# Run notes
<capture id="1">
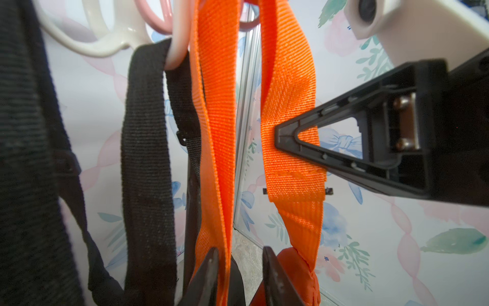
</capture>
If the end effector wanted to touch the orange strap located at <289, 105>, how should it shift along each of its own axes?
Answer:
right by 3.1 cm, then up by 6.5 cm, then forward by 5.0 cm
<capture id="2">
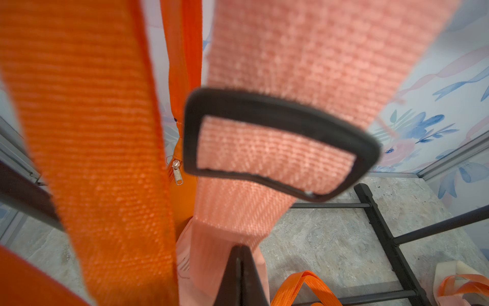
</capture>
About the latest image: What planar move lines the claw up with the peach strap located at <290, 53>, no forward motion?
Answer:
right by 1.3 cm, then up by 9.0 cm
